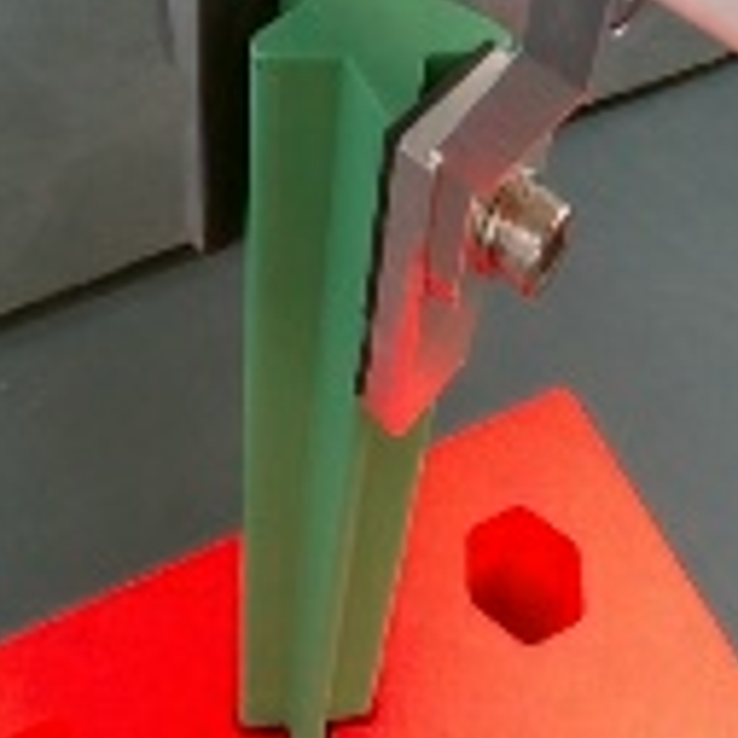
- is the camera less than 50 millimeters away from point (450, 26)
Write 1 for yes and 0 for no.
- 0
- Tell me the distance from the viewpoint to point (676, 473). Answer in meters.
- 0.356 meters
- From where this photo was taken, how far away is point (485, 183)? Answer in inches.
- 4.4 inches
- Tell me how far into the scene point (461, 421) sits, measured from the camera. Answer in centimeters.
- 35.7 centimeters
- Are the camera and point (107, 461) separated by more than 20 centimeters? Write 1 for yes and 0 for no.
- 1
